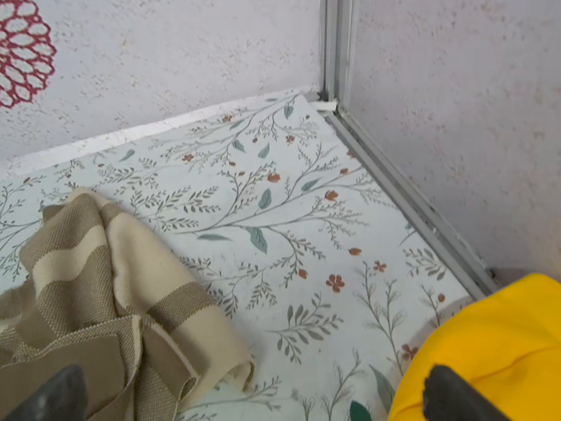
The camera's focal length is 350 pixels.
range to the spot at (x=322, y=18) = 52.0 centimeters
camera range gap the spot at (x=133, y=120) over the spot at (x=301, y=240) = 15.0 centimeters
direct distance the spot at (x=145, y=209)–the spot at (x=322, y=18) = 36.8 centimeters
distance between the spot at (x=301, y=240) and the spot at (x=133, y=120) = 33.2 centimeters
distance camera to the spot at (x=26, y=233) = 40.3 centimeters
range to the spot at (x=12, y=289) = 34.7 centimeters
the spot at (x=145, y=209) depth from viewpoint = 41.5 centimeters
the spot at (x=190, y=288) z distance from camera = 32.5 centimeters
